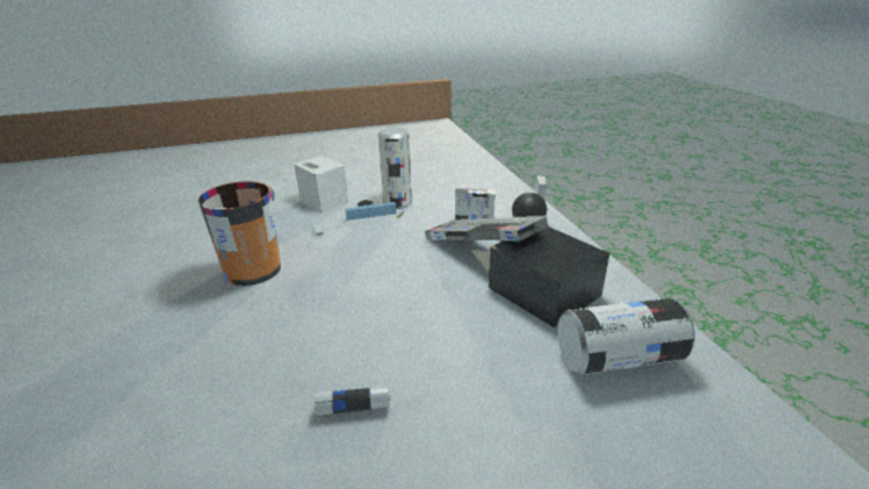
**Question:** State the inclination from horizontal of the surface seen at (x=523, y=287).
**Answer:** 90 deg

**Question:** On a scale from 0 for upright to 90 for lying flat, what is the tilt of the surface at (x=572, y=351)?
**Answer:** 0 deg

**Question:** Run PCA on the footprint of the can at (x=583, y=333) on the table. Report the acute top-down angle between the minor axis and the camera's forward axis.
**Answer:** 10 deg

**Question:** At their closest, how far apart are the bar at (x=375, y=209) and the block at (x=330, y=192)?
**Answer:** 47 mm

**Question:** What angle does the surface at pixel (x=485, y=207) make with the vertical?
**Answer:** 0 deg

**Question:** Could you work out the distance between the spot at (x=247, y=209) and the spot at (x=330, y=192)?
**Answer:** 251 mm

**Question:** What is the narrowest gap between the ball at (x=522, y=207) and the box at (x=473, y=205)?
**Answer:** 27 mm

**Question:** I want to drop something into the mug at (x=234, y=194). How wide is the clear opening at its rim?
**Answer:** 86 mm

